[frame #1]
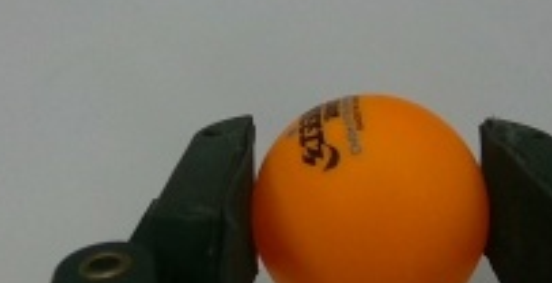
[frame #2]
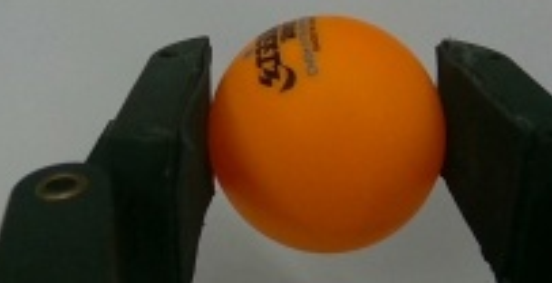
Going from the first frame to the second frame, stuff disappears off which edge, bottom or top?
top
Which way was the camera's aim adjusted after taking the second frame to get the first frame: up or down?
up
